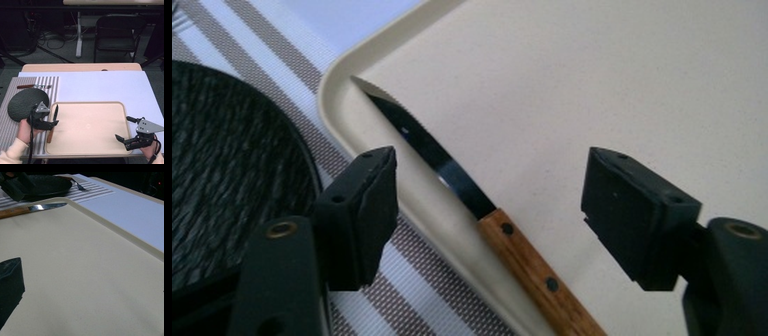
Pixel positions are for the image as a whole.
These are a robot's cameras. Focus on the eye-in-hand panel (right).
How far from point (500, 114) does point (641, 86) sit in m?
0.084

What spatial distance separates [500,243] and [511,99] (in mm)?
80

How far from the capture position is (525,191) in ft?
0.481

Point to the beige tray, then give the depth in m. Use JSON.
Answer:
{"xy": [341, 105], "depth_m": 0.160}

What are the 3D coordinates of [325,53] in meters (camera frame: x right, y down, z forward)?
(-0.085, -0.068, 0.179)

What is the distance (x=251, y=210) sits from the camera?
0.427 feet

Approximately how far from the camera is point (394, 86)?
16.8 centimetres

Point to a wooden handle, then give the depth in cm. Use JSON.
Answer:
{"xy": [538, 276], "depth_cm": 12.0}

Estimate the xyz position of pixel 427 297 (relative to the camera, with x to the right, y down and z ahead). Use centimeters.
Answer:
(-1.8, 5.5, 13.0)

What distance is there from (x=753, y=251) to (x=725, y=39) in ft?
0.621

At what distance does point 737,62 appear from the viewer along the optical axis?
0.182 metres

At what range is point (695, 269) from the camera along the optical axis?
0.069 meters

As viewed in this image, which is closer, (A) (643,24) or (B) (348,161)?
(B) (348,161)

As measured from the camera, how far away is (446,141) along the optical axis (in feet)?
0.510

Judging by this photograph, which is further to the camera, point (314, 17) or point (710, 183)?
point (314, 17)

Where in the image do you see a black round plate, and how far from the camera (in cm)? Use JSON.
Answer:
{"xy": [229, 161], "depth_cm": 13.8}

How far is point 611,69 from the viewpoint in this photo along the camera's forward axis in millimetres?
176

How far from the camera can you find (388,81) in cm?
16.9

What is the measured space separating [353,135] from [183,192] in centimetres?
7.8

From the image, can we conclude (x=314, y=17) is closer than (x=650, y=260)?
No
